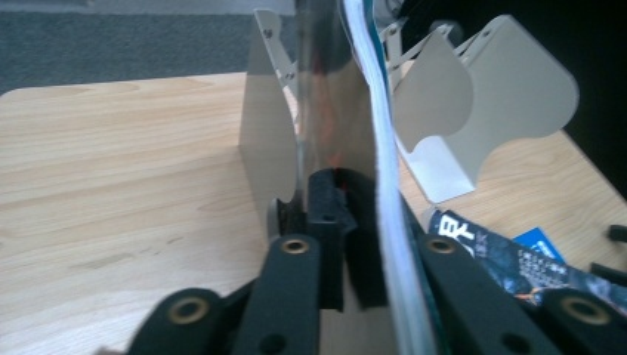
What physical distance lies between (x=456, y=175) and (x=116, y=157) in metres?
0.420

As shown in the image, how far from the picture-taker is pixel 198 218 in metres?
0.318

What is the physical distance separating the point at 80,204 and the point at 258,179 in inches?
6.45

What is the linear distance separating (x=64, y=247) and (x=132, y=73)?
1088 mm

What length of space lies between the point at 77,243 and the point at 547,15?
156.8cm

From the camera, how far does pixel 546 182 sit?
502mm

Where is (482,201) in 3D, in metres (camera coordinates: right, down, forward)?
(0.234, 0.035, 0.440)

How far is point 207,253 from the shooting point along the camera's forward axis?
0.993 feet

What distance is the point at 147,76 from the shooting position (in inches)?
46.15

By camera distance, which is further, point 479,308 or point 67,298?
point 67,298

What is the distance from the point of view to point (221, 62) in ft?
4.282

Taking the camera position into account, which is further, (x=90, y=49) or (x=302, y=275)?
(x=90, y=49)

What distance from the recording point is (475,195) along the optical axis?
17.39 inches

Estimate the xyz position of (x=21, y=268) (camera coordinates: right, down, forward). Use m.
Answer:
(-0.235, 0.074, 0.257)

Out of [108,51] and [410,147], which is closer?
[410,147]

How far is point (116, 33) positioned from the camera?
123.2 cm

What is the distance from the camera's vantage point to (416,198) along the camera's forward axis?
16.08 inches

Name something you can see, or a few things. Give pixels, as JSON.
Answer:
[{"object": "held magazine", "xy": [377, 147]}, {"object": "white rack", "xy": [473, 102]}]
